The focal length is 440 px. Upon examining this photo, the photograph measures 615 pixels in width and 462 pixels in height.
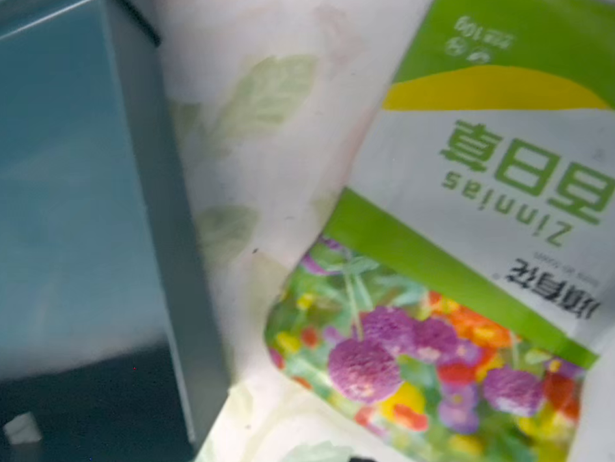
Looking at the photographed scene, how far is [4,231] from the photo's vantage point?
0.21 meters

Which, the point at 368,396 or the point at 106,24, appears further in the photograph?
the point at 368,396

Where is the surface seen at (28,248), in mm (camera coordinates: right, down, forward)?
(-150, 9, 209)

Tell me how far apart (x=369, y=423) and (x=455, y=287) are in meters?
0.06

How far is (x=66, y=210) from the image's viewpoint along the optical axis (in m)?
0.21

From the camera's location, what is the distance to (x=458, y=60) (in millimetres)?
200

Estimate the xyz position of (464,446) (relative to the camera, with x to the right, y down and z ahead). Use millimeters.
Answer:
(58, 79, 194)

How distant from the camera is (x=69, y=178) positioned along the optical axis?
0.21 metres

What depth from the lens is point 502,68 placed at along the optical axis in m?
0.20

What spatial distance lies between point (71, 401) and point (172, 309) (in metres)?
0.11

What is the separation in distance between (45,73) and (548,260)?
0.24 meters

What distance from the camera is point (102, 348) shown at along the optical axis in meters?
0.21

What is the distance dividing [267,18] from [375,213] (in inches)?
3.85

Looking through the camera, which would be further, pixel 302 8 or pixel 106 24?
pixel 302 8

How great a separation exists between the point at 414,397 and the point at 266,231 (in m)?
0.09

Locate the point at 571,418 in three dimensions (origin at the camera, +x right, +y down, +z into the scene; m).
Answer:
(0.095, 0.066, 0.196)

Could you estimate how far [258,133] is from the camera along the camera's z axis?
0.682 ft

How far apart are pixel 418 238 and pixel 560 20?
9.3 cm

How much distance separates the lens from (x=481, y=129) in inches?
7.87

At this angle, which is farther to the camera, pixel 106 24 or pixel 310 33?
pixel 310 33

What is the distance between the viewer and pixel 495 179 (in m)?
0.20
